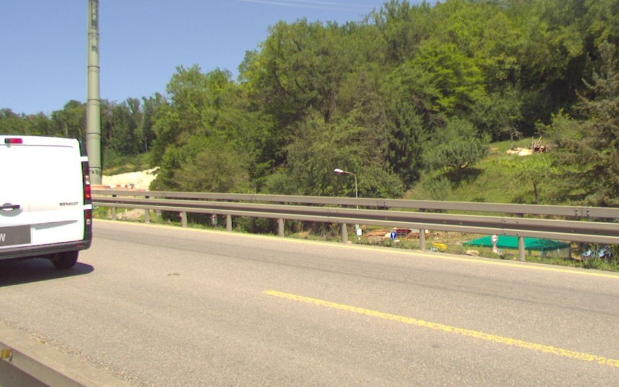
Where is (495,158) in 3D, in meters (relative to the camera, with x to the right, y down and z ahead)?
(21.18, -3.85, 64.12)

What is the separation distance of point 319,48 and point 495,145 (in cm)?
2519

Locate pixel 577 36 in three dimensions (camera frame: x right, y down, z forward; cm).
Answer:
(3000, -1713, 6206)

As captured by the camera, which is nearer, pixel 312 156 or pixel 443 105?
pixel 312 156

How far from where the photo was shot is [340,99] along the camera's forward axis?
64113 millimetres

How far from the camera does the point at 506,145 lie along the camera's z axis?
66.6 metres

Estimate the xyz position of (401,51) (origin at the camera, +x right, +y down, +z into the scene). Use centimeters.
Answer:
(1234, -1847, 7542)

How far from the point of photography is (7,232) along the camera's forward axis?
6378 millimetres

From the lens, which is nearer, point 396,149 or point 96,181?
point 96,181

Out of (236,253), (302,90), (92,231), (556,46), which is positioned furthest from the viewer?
(302,90)

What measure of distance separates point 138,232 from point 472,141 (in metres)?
54.7

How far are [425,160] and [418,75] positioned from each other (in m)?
10.6

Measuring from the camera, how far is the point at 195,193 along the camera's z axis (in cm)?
1619

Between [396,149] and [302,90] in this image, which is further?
[302,90]

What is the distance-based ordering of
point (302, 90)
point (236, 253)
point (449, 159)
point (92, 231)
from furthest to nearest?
point (302, 90), point (449, 159), point (236, 253), point (92, 231)

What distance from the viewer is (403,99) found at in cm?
6313

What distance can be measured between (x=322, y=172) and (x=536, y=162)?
72.5ft

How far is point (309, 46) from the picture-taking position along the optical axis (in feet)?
248

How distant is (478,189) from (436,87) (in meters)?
17.3

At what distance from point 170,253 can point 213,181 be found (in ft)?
177

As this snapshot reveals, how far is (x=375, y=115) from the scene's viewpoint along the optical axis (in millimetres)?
59935

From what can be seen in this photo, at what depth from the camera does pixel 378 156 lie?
195 feet

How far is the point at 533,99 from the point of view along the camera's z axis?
218 feet
